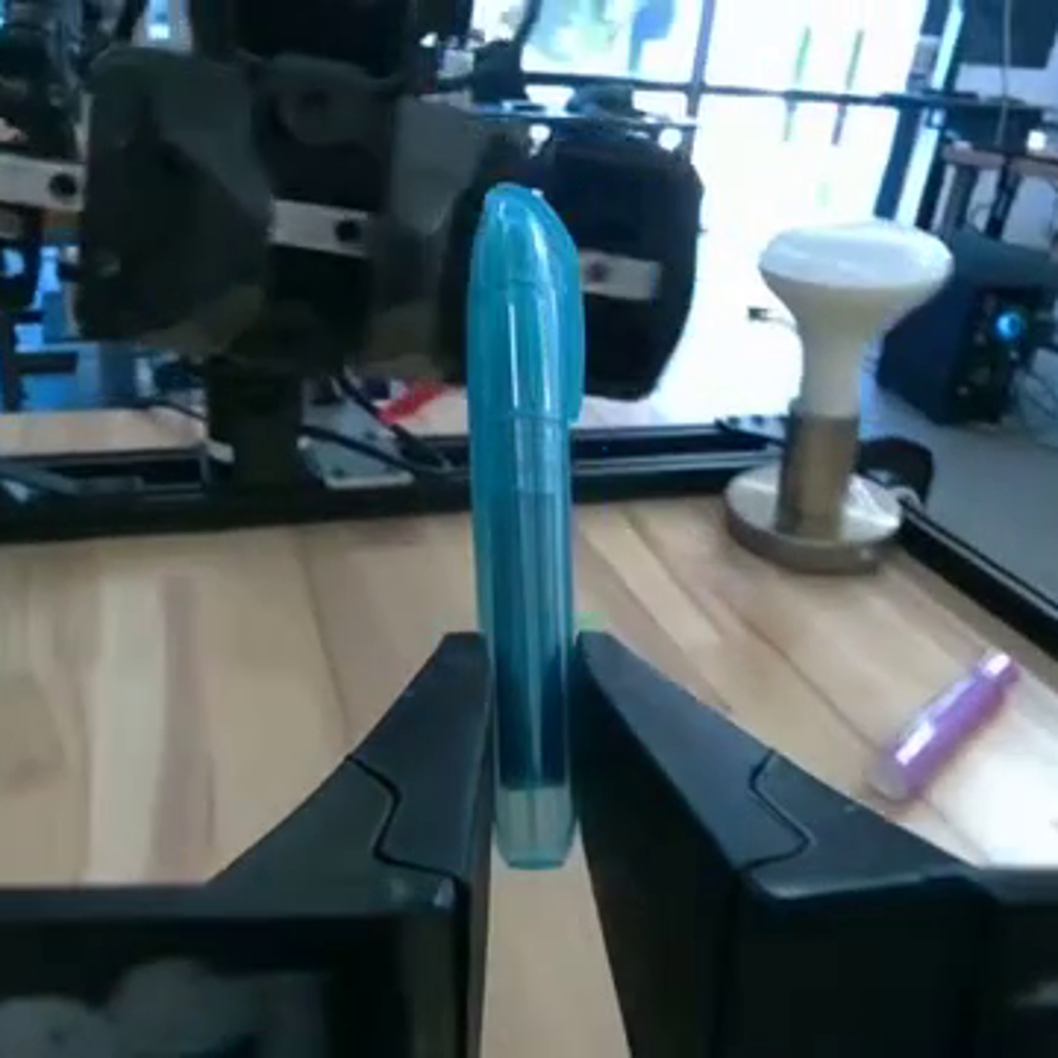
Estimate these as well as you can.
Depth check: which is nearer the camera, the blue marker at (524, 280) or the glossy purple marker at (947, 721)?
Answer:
blue marker
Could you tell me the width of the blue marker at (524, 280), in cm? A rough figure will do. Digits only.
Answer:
1
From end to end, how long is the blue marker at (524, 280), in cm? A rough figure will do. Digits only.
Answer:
8
